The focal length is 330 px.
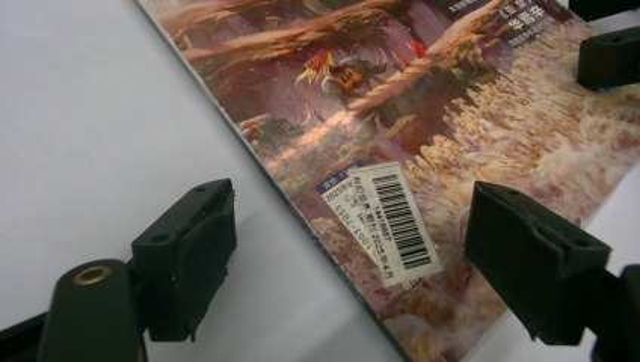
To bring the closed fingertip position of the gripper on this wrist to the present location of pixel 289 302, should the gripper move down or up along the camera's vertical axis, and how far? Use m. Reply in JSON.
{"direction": "down", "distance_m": 0.029}

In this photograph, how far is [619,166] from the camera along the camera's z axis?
13.3 centimetres

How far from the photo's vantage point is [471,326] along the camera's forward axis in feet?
0.31

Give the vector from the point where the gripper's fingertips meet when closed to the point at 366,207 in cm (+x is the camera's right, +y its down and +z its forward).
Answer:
(0.6, 0.1, -0.5)

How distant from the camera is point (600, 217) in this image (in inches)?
5.10

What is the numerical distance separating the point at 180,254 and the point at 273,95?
0.08m

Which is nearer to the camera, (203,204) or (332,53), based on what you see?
(203,204)

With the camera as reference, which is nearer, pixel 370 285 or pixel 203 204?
pixel 203 204

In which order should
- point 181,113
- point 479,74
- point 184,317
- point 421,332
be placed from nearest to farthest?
point 184,317, point 421,332, point 181,113, point 479,74

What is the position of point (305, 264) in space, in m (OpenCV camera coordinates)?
(-0.005, 0.026, 0.104)

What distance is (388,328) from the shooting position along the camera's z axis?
0.09 m

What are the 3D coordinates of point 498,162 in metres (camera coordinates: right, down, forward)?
(0.068, -0.007, 0.125)

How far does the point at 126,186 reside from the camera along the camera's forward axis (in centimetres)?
10.7

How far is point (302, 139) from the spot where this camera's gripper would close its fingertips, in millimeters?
28

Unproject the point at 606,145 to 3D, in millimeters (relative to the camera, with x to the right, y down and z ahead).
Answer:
(121, -15, 137)

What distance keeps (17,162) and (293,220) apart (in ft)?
0.30

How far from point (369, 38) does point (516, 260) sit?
0.372 ft

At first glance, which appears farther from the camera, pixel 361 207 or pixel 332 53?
pixel 332 53

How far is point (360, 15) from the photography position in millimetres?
154

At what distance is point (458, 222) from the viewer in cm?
11.1

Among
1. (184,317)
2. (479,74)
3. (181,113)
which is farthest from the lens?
(479,74)

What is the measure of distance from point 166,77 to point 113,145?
3.5 centimetres

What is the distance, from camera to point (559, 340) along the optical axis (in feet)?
0.21

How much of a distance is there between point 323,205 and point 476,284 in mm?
53

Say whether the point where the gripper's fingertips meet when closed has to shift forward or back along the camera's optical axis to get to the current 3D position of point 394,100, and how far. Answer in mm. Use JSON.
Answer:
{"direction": "forward", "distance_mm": 19}

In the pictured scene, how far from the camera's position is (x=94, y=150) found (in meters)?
0.11
